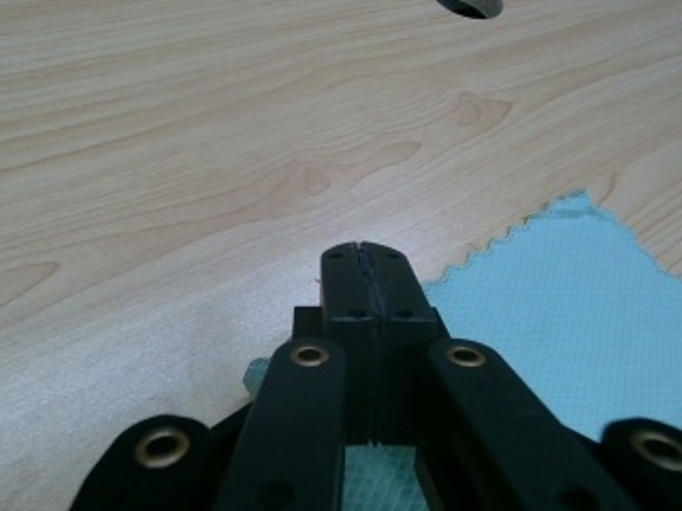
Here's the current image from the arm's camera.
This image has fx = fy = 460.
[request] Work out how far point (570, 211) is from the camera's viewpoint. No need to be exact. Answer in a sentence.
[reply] Along the camera's viewing axis, point (570, 211) is 22 cm out.
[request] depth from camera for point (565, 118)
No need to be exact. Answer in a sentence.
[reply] Measured from the camera, point (565, 118) is 26 cm away.
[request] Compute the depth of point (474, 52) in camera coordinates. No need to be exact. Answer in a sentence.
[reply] From where the picture was taken, point (474, 52) is about 27 cm away.
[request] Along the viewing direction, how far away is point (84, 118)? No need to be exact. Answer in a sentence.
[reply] Along the camera's viewing axis, point (84, 118) is 19 cm out.
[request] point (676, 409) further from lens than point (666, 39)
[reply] no
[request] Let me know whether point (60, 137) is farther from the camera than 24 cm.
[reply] no
